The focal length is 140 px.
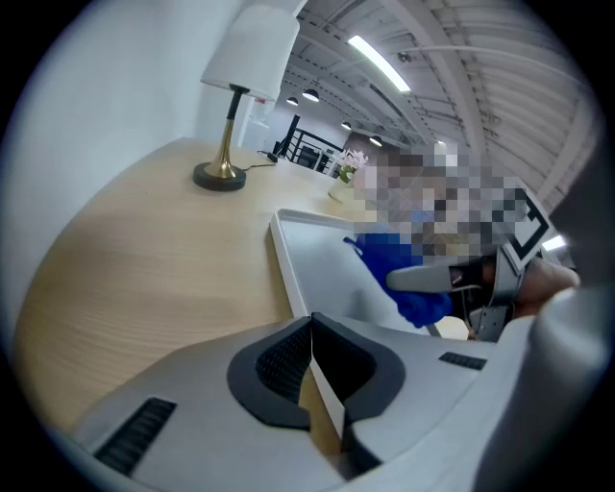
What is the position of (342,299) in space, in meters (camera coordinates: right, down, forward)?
(0.049, 0.085, 0.205)

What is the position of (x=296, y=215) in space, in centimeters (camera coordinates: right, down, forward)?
(-2.7, -5.6, 29.6)

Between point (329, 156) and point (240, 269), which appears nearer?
point (240, 269)

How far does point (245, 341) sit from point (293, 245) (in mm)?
183

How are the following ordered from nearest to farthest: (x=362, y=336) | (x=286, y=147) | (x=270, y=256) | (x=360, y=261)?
(x=362, y=336)
(x=270, y=256)
(x=360, y=261)
(x=286, y=147)

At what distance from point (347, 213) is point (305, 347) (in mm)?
476

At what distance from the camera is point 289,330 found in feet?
0.273

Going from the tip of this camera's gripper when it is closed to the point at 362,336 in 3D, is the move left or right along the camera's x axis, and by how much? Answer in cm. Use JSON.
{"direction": "right", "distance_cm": 2.2}

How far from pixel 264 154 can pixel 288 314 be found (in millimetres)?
743

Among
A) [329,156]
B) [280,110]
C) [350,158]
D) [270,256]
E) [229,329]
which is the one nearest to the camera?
[229,329]

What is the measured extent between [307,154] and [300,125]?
2.293m

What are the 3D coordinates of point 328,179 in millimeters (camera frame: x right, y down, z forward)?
(106, -364, 784)

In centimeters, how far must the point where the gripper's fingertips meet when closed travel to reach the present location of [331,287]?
10.6

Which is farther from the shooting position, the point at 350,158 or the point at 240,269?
the point at 350,158

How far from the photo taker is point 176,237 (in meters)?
0.165

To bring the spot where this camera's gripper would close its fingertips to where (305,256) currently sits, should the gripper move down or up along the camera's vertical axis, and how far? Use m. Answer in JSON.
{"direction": "up", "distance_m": 0.032}

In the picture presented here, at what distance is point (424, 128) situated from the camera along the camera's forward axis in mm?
2925

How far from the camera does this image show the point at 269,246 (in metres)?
0.236

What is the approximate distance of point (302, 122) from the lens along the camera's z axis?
474.7cm

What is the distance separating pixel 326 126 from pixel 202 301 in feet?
23.785

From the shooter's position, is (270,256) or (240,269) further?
(270,256)

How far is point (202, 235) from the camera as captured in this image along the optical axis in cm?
19.0

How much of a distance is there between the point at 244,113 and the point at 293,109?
17.810 ft

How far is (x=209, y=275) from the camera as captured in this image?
0.512ft

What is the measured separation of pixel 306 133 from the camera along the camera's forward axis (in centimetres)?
279.5

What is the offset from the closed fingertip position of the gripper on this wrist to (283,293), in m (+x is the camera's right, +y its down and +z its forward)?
(-0.042, 0.015, 0.076)

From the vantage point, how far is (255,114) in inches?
46.03
